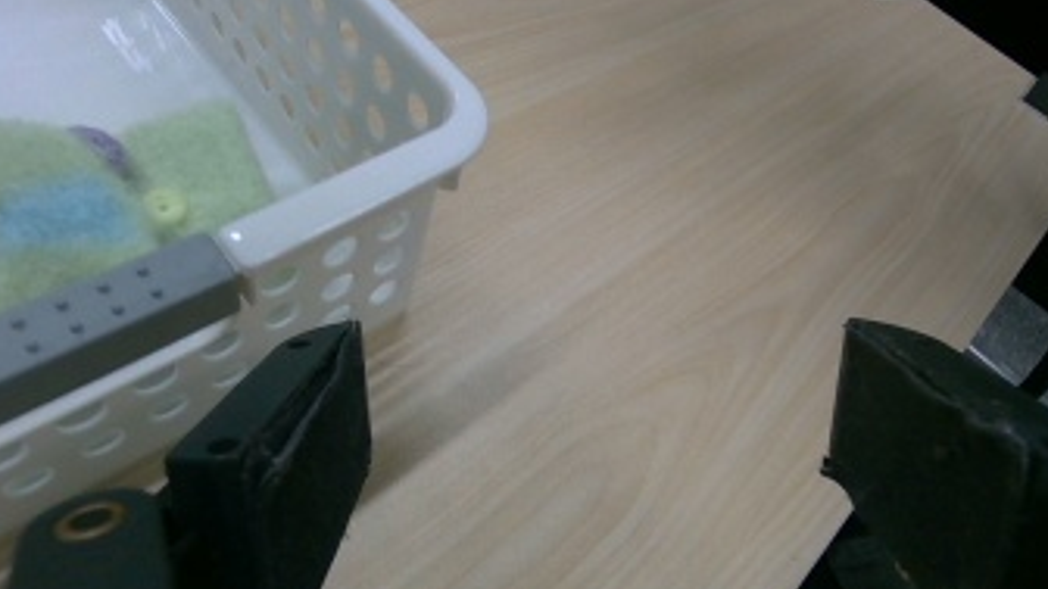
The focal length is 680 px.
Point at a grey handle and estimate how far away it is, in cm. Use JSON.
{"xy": [60, 335], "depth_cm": 9.9}
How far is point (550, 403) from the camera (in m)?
0.208
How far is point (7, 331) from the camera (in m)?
0.097
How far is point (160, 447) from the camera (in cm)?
16.9
